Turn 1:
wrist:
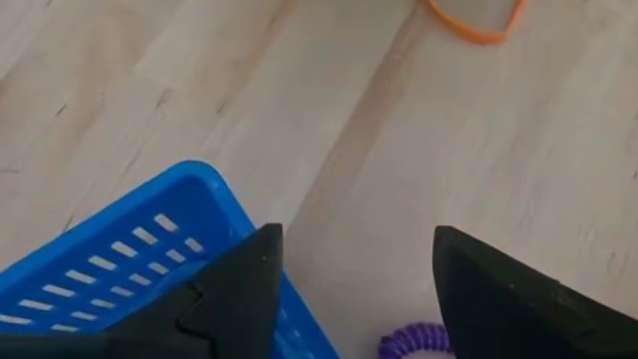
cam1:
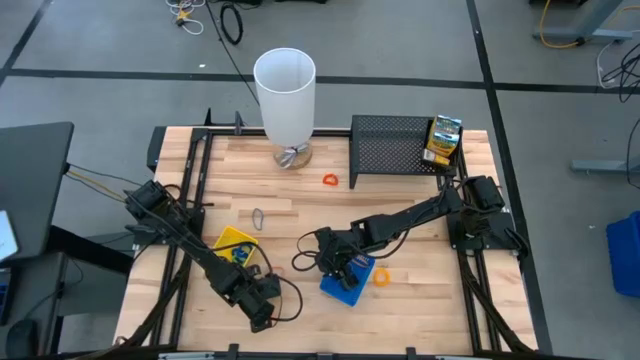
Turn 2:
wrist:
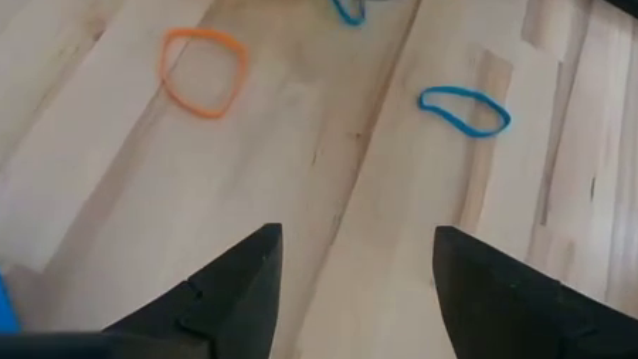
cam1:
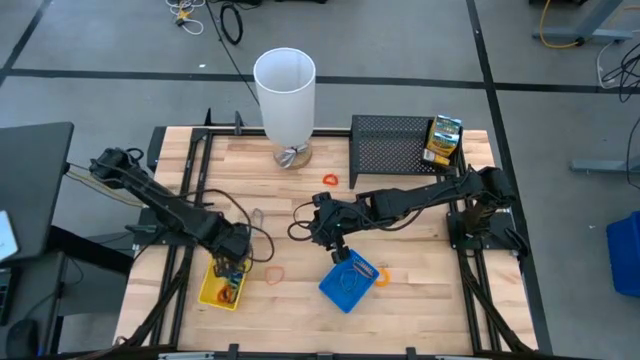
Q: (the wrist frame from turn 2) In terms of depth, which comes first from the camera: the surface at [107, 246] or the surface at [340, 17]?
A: Should be the surface at [107, 246].
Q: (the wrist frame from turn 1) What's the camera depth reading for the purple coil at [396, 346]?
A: I'd estimate 16.6 centimeters.
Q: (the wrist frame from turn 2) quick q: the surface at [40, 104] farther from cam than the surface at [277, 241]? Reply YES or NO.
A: YES
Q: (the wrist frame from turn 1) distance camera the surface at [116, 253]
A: Depth: 13.5 centimeters.
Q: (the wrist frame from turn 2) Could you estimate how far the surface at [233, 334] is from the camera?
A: The camera is 6.6 centimeters from the surface at [233, 334].
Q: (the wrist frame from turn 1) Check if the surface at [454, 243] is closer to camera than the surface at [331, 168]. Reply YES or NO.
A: YES
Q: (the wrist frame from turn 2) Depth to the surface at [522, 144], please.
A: About 35.2 centimeters.
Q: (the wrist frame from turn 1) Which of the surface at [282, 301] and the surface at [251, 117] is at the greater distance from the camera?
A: That's the surface at [251, 117].
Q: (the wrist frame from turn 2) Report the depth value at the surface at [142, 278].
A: 25.1 centimeters.
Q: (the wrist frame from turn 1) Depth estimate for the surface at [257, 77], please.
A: The surface at [257, 77] sits about 19.5 centimeters away.
